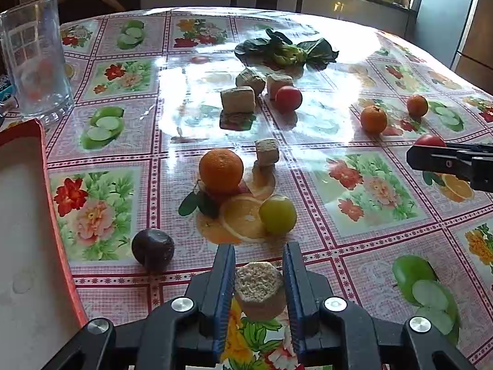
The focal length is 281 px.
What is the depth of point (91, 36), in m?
0.380
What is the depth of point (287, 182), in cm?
23.9
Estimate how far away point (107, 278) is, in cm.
15.6
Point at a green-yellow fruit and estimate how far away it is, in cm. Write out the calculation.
Position in the image: (277, 215)
Edges: (265, 200), (290, 231)
Size in pixels = sqrt((290 - 265)^2 + (231 - 200)^2) = 40 px
True size ≈ 2.8 cm
Distance from the camera = focal length * true size / size in pixels = 281 * 2.8 / 40 = 19.7 cm
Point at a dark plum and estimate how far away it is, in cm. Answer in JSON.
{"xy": [153, 247], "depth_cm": 15.7}
